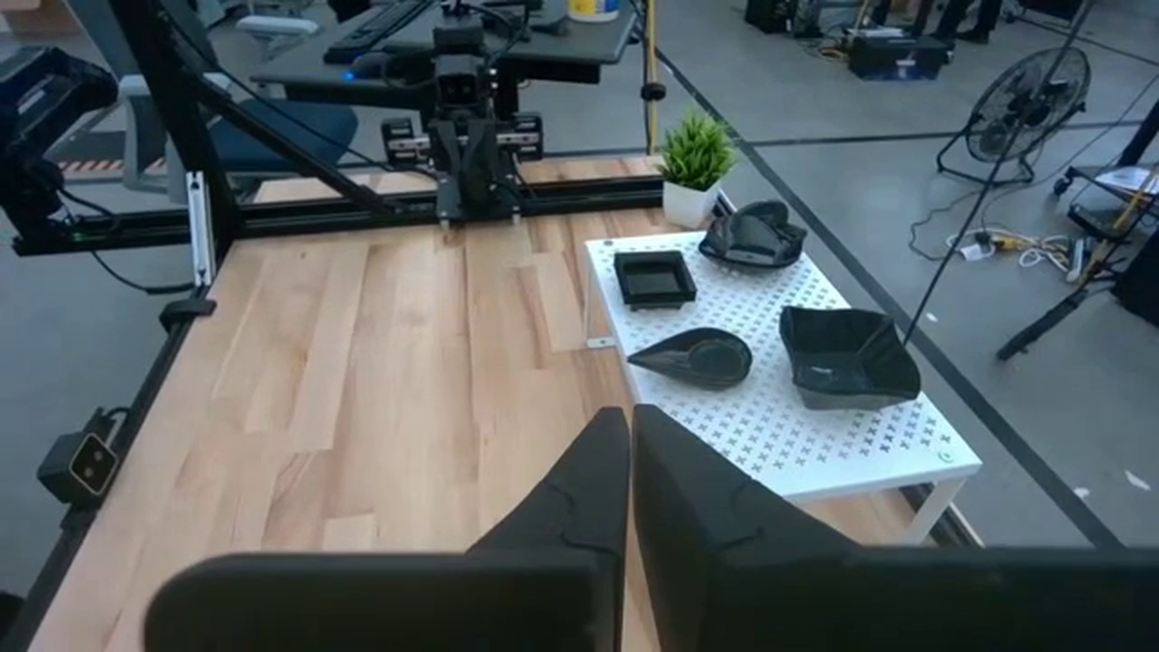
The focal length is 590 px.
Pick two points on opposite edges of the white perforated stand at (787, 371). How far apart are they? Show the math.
True size ~ 38.2 cm
Edges: (589, 240), (960, 486)
Size in the image = sqrt((960 - 589)**2 + (486 - 240)**2) = 445 px
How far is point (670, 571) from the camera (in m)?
0.077
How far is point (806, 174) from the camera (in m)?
2.956
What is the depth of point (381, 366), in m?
0.653
